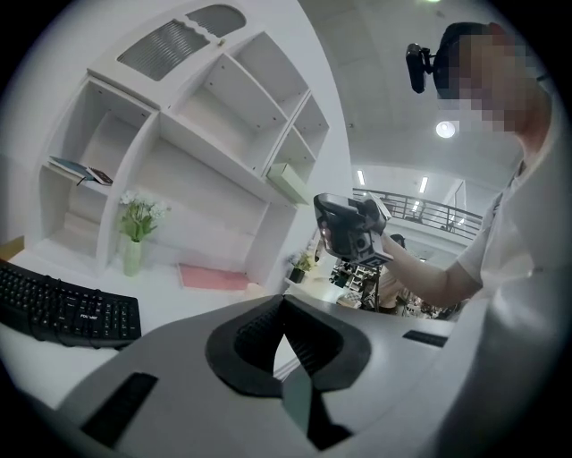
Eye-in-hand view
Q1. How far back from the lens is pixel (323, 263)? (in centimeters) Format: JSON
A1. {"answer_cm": 174.3}

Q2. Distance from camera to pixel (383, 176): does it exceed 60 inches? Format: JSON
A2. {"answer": true}

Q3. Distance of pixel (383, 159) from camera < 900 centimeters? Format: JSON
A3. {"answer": true}

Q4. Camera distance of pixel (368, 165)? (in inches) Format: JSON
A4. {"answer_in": 152.9}

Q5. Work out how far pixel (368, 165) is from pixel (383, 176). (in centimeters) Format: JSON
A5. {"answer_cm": 64.9}

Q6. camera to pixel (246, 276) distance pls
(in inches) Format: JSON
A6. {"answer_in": 31.0}

